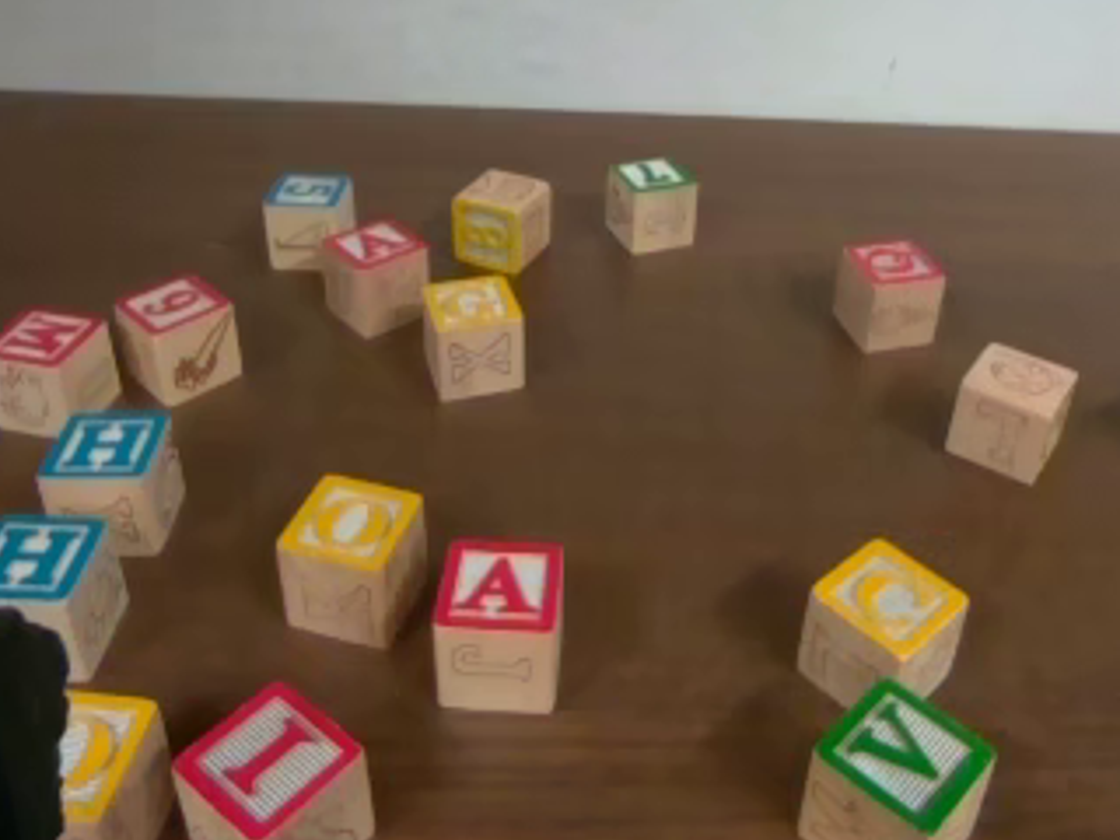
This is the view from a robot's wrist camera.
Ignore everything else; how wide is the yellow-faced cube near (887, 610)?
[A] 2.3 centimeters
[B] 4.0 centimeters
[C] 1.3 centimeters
B
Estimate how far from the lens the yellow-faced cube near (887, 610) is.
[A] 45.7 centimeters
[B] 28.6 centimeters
B
